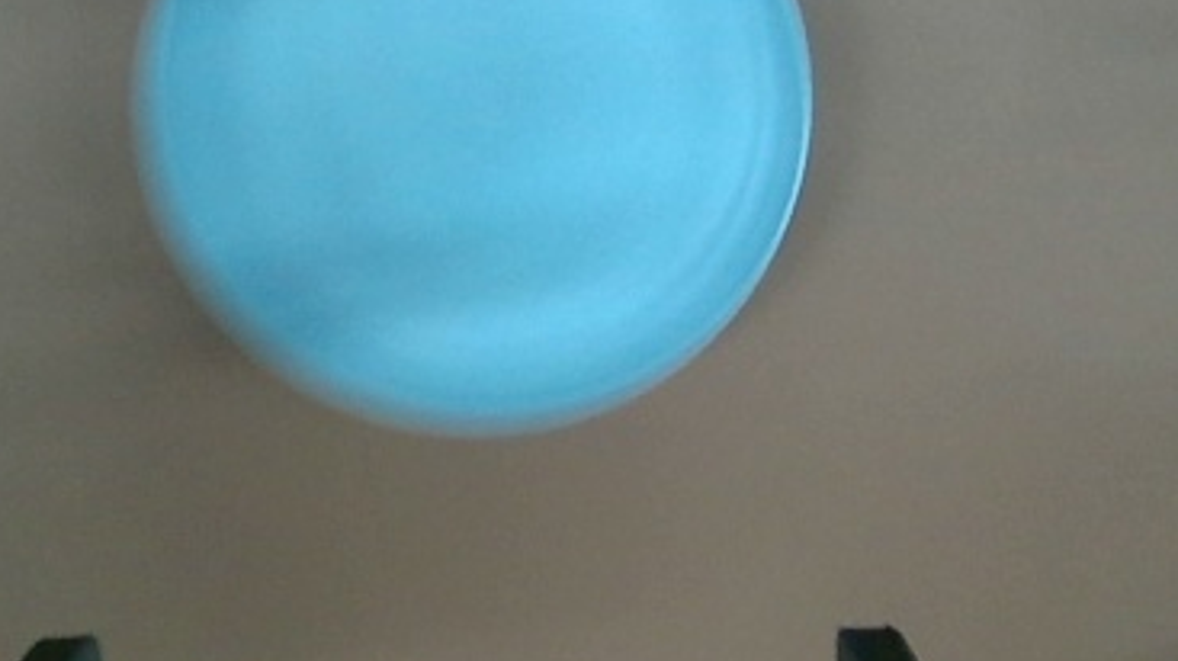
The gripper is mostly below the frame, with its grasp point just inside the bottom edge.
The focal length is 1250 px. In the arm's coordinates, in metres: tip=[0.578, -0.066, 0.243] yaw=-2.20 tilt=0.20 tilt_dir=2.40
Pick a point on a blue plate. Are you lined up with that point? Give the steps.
Blue plate: at (473, 85)
Going straight down, the gripper lands at: (529, 150)
Gap right in the image ≈ -0.017 m
Gap up in the image ≈ 0.021 m
Image right, in the arm's axes = (cos(yaw), sin(yaw)) = (cos(-2.20), sin(-2.20)) = (-0.589, -0.808)
Image up, in the arm's axes = (-sin(yaw), cos(yaw)) = (0.808, -0.589)
Move = gap right × image right + gap up × image up = -0.017 × (-0.589, -0.808) + 0.021 × (0.808, -0.589) = (0.027, 0.001) m
Target = tip + move = (0.578, -0.066) + (0.027, 0.001) = (0.605, -0.065) m
Length of the move = √(0.027² + 0.001²) = 0.027 m
Lined up (within 0.02 m)? 0.027 ≥ 0.02, so no
